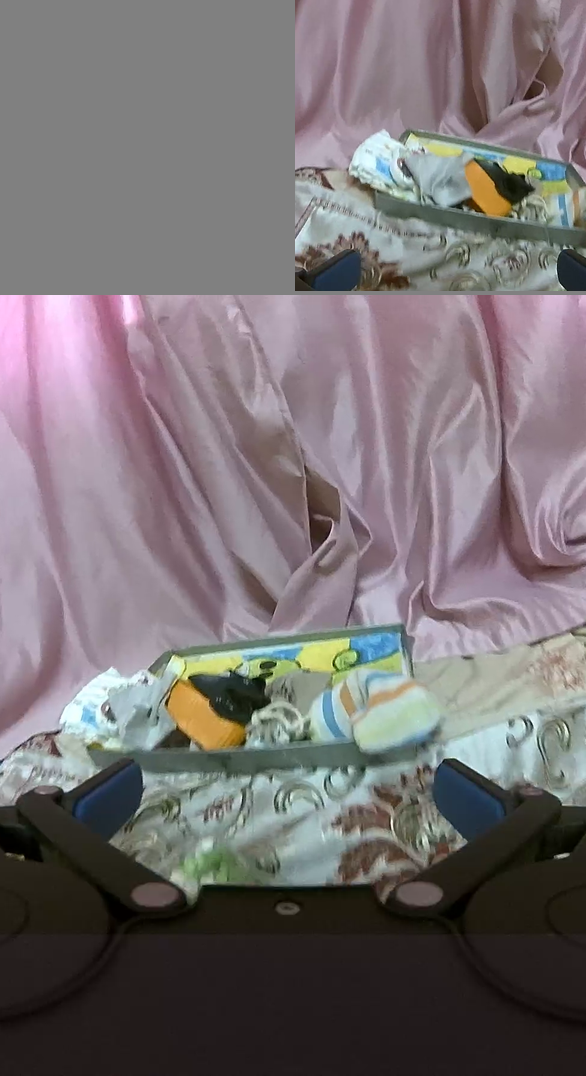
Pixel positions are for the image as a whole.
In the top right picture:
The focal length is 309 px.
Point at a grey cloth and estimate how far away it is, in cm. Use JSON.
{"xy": [443, 179], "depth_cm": 40.4}
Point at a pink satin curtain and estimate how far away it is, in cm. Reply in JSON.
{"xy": [414, 40], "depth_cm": 54.9}
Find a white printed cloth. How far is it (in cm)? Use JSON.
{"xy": [374, 162], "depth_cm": 40.5}
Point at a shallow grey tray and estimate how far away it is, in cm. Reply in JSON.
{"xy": [484, 219], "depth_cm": 39.3}
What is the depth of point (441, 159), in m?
0.419
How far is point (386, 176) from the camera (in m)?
0.403
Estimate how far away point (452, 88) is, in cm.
67.7
